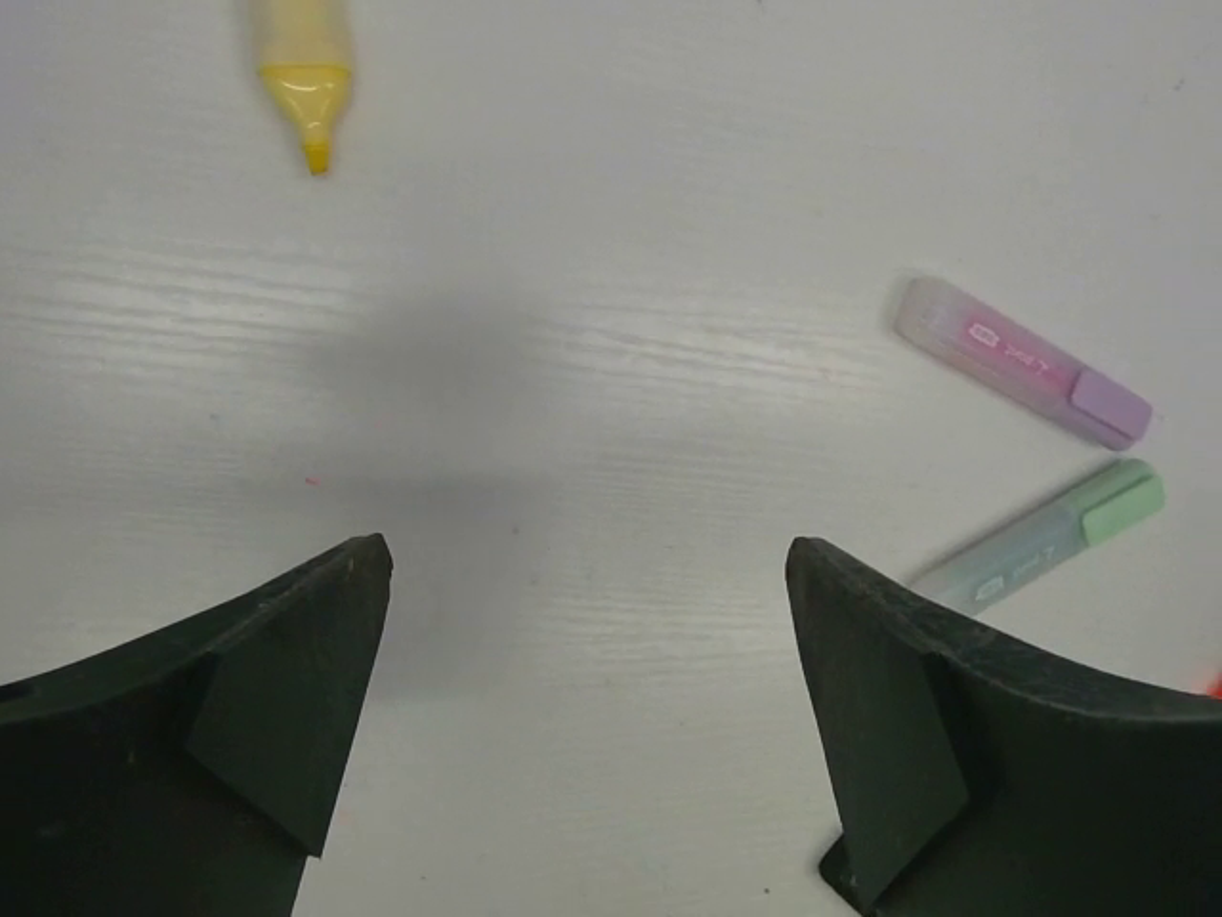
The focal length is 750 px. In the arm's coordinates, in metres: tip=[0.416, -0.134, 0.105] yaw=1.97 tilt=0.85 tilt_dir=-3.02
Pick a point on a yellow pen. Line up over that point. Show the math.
Yellow pen: at (304, 58)
Going straight down, the gripper lands at: (514, 499)
Offset right in the picture ≈ -0.056 m
Offset up in the picture ≈ 0.118 m
Picture right, in the arm's axes = (cos(yaw), sin(yaw)) = (cos(1.97), sin(1.97)) = (-0.389, 0.921)
Picture up, in the arm's axes = (-sin(yaw), cos(yaw)) = (-0.921, -0.389)
Move = offset right × picture right + offset up × picture up = -0.056 × (-0.389, 0.921) + 0.118 × (-0.921, -0.389) = (-0.087, -0.097) m
New position = tip + move = (0.416, -0.134) + (-0.087, -0.097) = (0.329, -0.231) m
Distance to move = √((-0.087)² + (-0.097)²) = 0.130 m
Lined up to begin with (within 0.02 m)? 0.130 ≥ 0.02, so no
